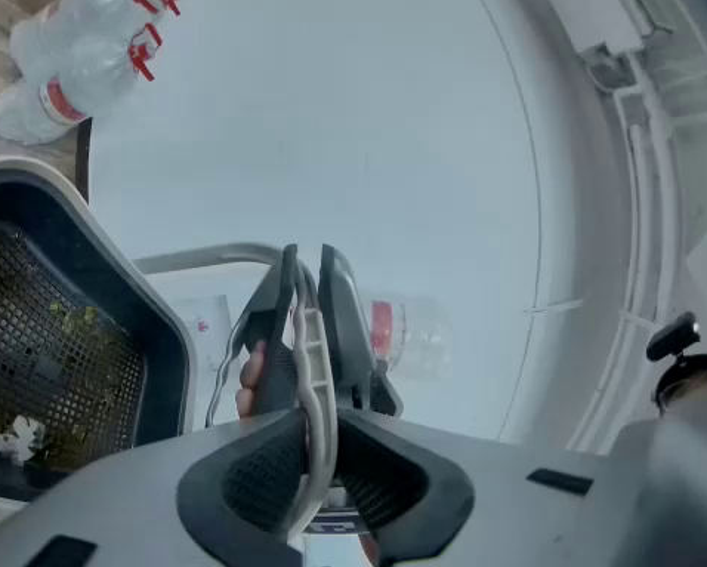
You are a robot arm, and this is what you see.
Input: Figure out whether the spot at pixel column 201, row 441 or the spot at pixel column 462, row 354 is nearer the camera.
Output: the spot at pixel column 201, row 441
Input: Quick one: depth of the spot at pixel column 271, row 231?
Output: 66.7 cm
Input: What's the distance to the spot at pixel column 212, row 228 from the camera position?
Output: 61.0 cm
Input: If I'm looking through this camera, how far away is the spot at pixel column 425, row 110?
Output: 79.1 cm
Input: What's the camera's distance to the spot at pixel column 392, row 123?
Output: 75.8 cm
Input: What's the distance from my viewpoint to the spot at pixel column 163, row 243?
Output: 56.2 cm
